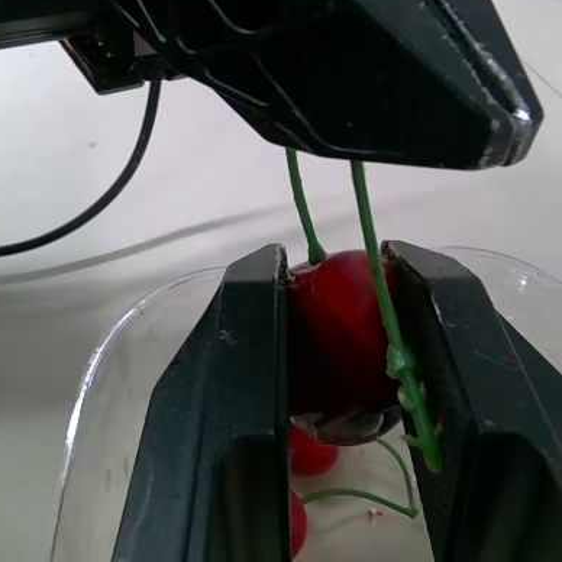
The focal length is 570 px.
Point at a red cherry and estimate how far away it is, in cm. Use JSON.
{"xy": [344, 391], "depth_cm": 7.7}
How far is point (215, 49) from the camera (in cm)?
7.0
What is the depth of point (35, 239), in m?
0.300
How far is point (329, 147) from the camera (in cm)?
6.6
